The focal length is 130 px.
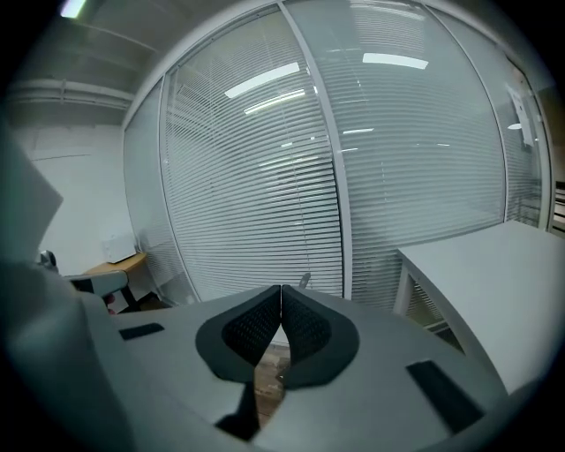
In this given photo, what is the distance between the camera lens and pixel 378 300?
49.2cm

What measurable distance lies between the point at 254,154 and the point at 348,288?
0.68 meters

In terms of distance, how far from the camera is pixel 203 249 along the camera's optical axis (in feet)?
2.31

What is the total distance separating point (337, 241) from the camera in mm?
499

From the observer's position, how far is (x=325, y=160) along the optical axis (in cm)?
44.5

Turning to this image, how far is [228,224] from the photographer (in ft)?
2.02

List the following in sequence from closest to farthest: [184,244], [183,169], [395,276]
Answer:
[395,276] → [183,169] → [184,244]

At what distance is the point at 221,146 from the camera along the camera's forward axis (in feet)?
1.77

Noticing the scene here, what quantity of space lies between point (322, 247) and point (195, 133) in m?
0.86

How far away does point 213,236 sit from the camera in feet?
2.16

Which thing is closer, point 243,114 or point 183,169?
point 243,114

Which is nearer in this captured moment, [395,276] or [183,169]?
[395,276]

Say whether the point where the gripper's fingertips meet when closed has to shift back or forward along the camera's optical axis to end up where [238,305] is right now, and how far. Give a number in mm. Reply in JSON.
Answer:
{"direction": "back", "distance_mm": 35}

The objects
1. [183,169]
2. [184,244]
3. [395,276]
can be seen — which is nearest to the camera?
[395,276]

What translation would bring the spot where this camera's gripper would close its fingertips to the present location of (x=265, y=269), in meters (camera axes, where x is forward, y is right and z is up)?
(0.508, -0.081, -0.169)

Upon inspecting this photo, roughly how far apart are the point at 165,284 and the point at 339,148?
5.687ft

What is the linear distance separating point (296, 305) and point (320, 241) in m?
0.46

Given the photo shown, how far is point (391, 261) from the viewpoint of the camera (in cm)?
44.5

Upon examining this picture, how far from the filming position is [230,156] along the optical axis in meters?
0.54

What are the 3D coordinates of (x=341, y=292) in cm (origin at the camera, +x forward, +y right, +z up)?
(53.7, 26.1, -31.5)

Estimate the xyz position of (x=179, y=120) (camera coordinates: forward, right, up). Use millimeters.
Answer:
(575, -644, 638)

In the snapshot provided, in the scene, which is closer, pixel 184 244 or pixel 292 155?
pixel 292 155

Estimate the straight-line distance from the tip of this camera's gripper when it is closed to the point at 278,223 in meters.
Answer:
0.44

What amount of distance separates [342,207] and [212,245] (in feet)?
2.19

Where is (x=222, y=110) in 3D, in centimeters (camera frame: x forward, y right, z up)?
(49.6, -29.2, 54.3)

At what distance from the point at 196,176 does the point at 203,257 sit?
18.44 inches

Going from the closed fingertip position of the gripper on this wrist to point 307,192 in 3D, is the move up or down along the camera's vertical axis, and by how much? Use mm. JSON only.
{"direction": "up", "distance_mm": 168}
